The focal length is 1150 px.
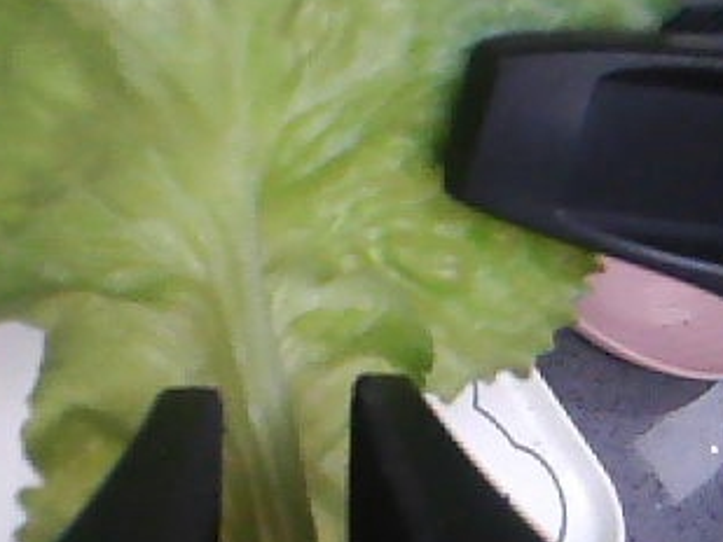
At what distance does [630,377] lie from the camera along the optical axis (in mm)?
515

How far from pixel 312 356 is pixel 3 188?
0.140 ft

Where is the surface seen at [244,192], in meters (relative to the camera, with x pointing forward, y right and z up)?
(0.136, -0.014, 0.009)

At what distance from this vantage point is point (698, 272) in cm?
15.1

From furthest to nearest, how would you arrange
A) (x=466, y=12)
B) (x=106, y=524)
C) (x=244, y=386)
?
(x=466, y=12)
(x=244, y=386)
(x=106, y=524)

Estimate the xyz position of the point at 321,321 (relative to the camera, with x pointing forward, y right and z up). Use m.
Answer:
(0.140, -0.005, -0.006)

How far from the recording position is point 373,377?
119 millimetres

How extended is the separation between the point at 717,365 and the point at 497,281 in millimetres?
385

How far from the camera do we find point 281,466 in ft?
0.408

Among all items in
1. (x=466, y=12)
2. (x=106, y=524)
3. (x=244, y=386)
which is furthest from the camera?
(x=466, y=12)

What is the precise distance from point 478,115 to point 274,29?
2.7 cm

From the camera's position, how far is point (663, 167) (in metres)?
0.148

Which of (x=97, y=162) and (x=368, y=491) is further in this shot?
(x=97, y=162)

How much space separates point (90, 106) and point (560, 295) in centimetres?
6.6

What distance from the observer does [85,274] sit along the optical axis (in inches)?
5.28

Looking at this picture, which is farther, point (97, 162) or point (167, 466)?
point (97, 162)

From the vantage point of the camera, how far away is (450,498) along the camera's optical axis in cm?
9.4

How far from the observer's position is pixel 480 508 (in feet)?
0.306

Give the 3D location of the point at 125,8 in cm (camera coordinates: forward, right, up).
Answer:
(13.6, -2.8, 3.2)

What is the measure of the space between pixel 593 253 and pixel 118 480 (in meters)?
0.075

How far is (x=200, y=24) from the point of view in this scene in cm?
13.8

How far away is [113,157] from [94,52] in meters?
0.013

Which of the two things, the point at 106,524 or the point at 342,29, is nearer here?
the point at 106,524
